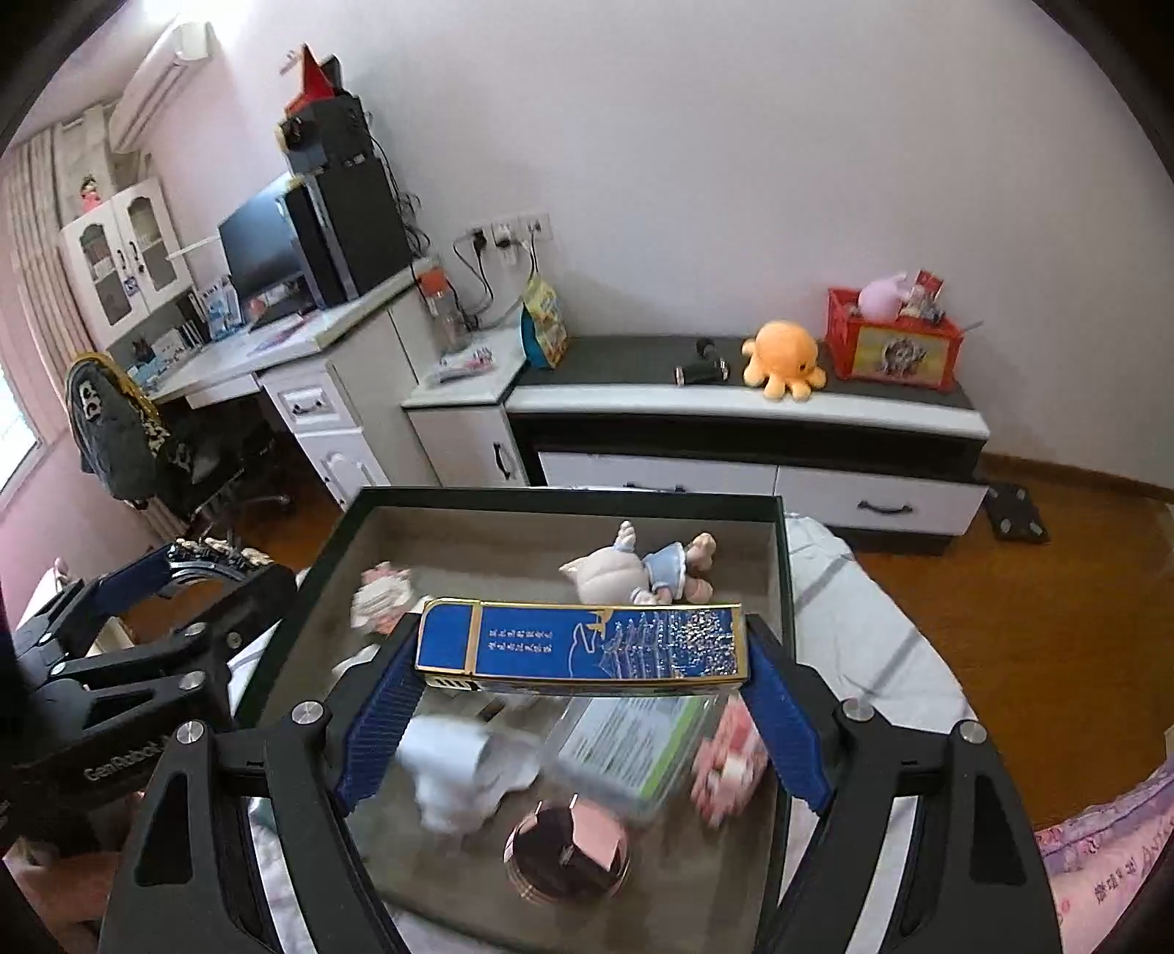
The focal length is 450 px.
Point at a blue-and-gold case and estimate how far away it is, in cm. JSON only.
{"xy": [582, 642], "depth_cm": 9.7}
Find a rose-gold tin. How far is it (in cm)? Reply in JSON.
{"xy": [564, 851], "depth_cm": 12.6}
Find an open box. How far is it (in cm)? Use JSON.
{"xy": [781, 587], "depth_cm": 20.3}
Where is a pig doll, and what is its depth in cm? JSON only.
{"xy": [638, 569], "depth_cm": 23.6}
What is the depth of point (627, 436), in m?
1.06
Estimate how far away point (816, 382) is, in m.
0.88
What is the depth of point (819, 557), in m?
0.26
